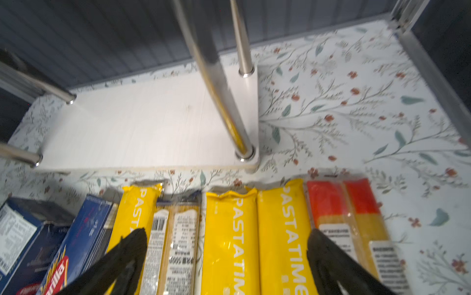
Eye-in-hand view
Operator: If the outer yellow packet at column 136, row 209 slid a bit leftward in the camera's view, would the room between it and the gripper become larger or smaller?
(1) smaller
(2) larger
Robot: (2)
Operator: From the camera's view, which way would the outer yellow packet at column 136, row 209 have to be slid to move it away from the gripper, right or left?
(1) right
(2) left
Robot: (2)
